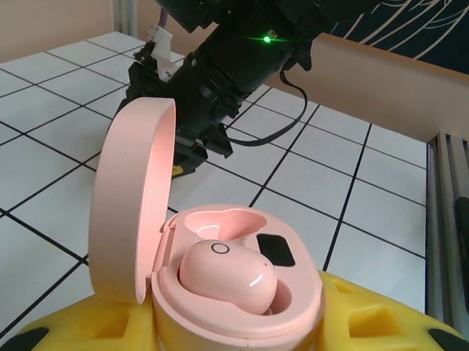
In the frame, is the pale pink charging case @ (139, 249) to the right or to the left of the earbud? left
For the earbud to reach the lid, which vertical direction in the image does it need to move? up
Tell me whether the earbud is left or right of the lid in the image. right
